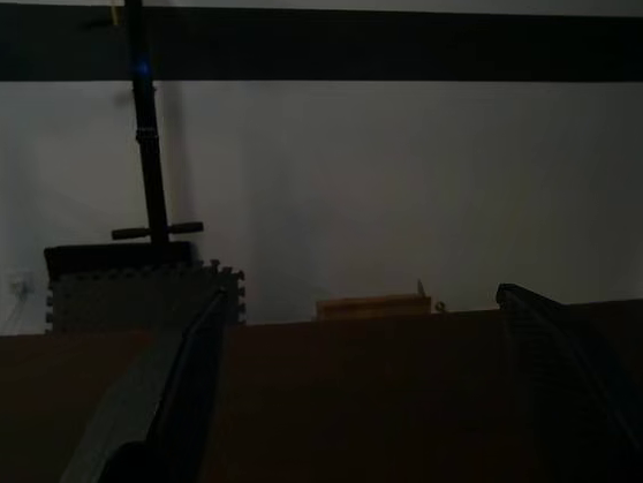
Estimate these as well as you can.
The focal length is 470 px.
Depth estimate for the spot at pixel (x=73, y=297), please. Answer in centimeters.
Roughly 118.4 cm.
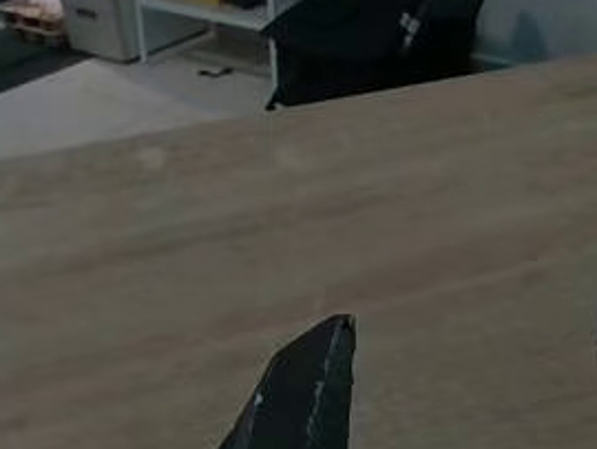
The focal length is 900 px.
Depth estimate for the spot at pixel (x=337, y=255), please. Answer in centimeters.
Roughly 45.3 cm.
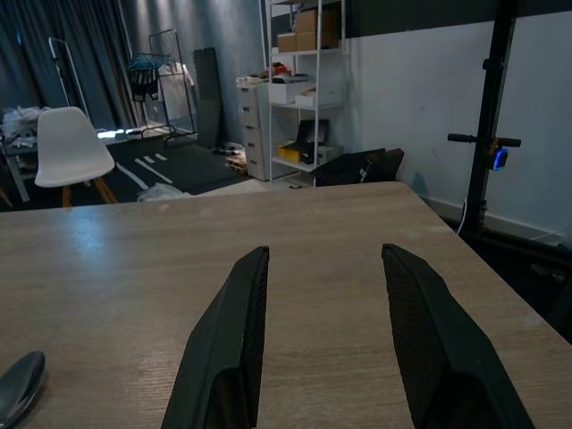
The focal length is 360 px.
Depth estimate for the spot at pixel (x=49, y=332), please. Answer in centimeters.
Roughly 34.8 cm.
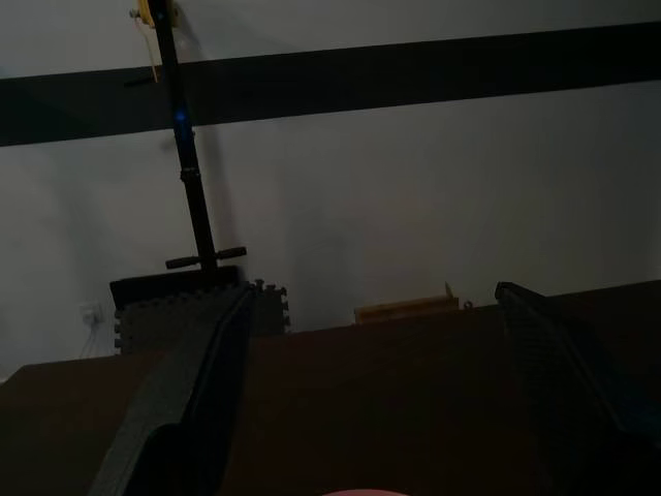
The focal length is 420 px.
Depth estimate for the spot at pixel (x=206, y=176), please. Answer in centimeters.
Roughly 131.6 cm.
